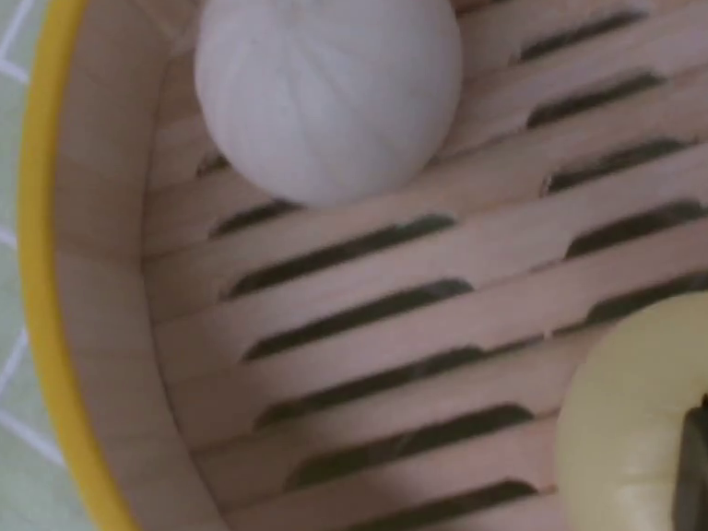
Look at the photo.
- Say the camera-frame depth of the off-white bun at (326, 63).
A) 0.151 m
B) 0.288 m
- A)
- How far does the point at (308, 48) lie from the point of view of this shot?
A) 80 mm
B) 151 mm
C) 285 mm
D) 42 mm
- B)
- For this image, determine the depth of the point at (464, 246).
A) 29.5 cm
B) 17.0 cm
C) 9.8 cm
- B)
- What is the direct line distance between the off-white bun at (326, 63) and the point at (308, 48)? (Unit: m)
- 0.004 m
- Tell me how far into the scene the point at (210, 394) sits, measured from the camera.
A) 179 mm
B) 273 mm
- A)
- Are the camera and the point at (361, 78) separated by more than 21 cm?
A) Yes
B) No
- B)
